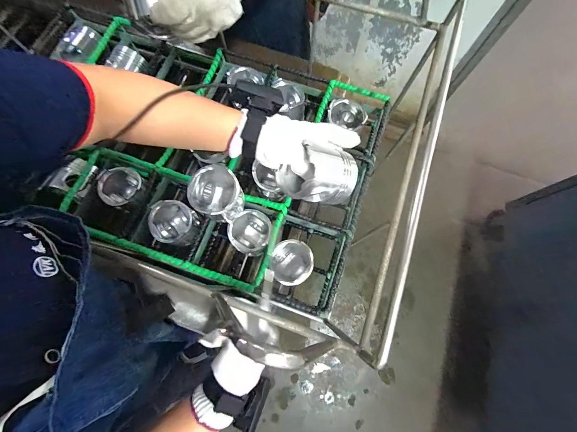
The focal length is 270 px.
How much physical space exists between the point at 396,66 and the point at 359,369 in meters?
1.28

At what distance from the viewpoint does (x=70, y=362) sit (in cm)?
31.2

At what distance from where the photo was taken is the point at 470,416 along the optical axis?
97.8cm

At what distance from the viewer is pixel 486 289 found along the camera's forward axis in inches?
46.33

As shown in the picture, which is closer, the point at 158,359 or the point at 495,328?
the point at 158,359

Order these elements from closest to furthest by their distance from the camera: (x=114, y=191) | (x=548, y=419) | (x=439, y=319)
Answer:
(x=114, y=191)
(x=548, y=419)
(x=439, y=319)

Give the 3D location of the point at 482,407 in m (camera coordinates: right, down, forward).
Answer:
(0.705, 0.698, 0.966)

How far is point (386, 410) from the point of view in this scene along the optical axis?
1.12 metres

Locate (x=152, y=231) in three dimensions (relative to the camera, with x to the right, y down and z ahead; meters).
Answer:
(-0.258, 0.030, 0.505)

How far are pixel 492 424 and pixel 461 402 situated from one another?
113 mm

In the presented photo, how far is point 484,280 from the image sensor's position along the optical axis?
119.7 cm

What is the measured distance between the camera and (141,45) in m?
0.66

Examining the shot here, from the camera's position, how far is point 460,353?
3.674 feet

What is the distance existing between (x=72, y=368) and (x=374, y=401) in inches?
47.91

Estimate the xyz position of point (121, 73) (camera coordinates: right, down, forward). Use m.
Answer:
(-0.187, -0.160, 0.297)

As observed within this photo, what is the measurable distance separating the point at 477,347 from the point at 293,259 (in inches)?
41.03

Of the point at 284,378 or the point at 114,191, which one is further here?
the point at 284,378

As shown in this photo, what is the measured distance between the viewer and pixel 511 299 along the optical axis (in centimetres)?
109.1

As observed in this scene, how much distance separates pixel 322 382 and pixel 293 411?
0.16 meters

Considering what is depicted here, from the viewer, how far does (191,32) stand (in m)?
0.40

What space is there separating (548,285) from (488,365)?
385 mm

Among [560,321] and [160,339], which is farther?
[560,321]

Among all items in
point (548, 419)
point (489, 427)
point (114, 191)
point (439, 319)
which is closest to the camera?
point (114, 191)
